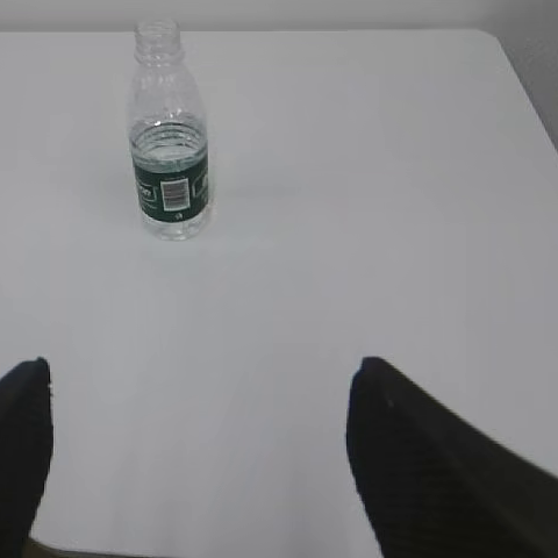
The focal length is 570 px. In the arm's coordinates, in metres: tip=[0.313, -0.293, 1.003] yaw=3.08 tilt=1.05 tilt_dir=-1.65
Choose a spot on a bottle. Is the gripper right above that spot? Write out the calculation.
Bottle: pixel (166, 116)
Where the gripper would land: below the picture
Error right in the picture: about -0.009 m
Error up in the picture: about 0.264 m
Picture right, in the arm's axes = (cos(yaw), sin(yaw)) = (cos(3.08), sin(3.08)) = (-0.998, 0.062)
Picture up, in the arm's axes = (-sin(yaw), cos(yaw)) = (-0.062, -0.998)
Move = error right * picture right + error up * picture up = -0.009 * (-0.998, 0.062) + 0.264 * (-0.062, -0.998) = (-0.007, -0.264) m
Target = tip + move = (0.313, -0.293) + (-0.007, -0.264) = (0.306, -0.557) m
Distance to move = sqrt((-0.007)^2 + (-0.264)^2) = 0.264 m
Lined up (within 0.02 m)? 0.264 >= 0.02, so no
